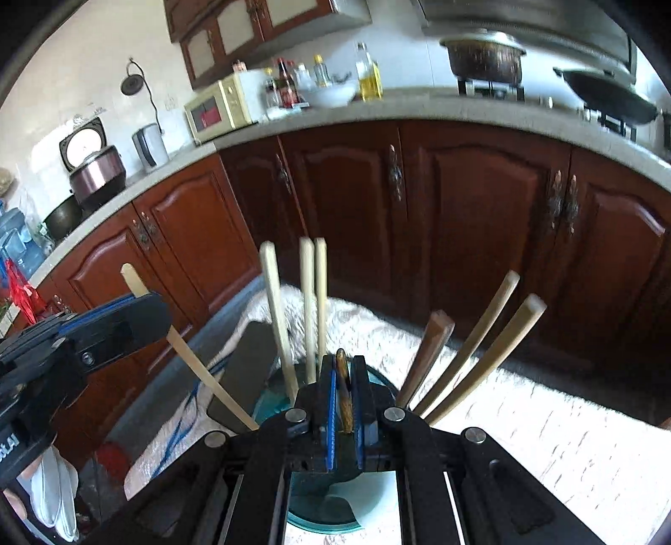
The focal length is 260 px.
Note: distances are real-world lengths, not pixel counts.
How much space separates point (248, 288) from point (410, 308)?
0.803 meters

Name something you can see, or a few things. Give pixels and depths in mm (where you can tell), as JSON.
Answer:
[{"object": "quilted cloth", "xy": [545, 421], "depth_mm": 157}, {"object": "blue cord", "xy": [171, 444]}, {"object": "teal glass cup", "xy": [318, 514]}, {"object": "dark brown chopstick", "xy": [344, 400]}, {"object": "flat black slab", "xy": [246, 370], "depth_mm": 316}]

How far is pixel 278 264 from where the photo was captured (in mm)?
1200

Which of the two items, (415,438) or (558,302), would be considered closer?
(415,438)

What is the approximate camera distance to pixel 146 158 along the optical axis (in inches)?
31.87

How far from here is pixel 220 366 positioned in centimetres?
33.6

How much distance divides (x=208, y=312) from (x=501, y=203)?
1.184m

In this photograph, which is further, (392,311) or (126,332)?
(392,311)

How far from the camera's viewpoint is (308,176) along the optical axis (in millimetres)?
775

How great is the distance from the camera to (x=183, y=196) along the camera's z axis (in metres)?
0.864

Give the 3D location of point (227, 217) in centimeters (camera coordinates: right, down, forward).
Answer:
(-46.9, -24.8, 105.3)

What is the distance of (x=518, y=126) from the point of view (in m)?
0.348

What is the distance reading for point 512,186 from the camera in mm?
446

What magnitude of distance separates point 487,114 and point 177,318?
123.4 centimetres

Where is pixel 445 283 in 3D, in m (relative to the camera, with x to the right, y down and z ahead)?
(0.324, 0.028, 0.722)

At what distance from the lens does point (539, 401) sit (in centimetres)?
17.1

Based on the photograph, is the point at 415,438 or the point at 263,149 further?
the point at 263,149

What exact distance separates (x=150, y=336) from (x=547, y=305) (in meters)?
0.786
